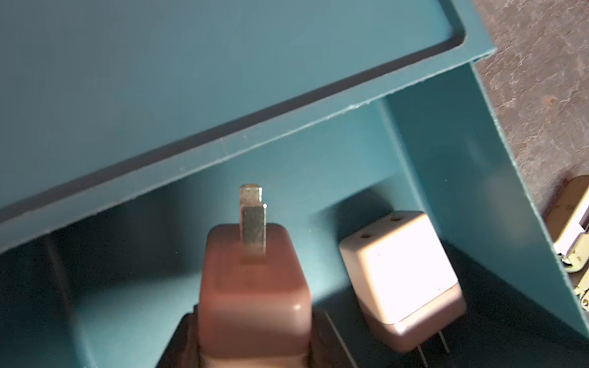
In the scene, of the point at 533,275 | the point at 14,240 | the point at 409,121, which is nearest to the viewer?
the point at 14,240

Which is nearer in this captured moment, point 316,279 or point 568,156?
point 316,279

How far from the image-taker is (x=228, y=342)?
8.1cm

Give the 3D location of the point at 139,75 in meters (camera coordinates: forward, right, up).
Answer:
(0.092, -0.046, 0.030)

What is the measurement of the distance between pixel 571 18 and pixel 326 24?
0.532 metres

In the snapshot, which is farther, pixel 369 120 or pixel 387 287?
pixel 369 120

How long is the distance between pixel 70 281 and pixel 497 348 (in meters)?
0.185

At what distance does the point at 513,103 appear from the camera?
43.1 cm

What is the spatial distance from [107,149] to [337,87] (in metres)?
0.072

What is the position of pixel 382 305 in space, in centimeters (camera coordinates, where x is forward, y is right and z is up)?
(16.0, 3.6, -4.8)

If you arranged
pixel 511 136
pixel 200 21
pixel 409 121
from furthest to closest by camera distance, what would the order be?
pixel 511 136
pixel 409 121
pixel 200 21

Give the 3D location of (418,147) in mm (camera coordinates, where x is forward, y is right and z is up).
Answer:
(183, 62, 19)

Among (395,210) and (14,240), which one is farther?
(395,210)

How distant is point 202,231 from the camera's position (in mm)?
160

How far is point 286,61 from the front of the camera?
10.7cm

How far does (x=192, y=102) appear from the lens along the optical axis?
0.317ft

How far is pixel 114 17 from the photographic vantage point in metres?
0.091

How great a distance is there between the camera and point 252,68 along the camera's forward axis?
10.3cm

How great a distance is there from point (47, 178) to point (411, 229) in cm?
14.6

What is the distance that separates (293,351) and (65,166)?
0.072 meters

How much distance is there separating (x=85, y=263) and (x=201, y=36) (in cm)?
10.5

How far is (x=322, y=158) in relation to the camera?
181 millimetres

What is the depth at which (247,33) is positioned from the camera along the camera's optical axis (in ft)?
0.340
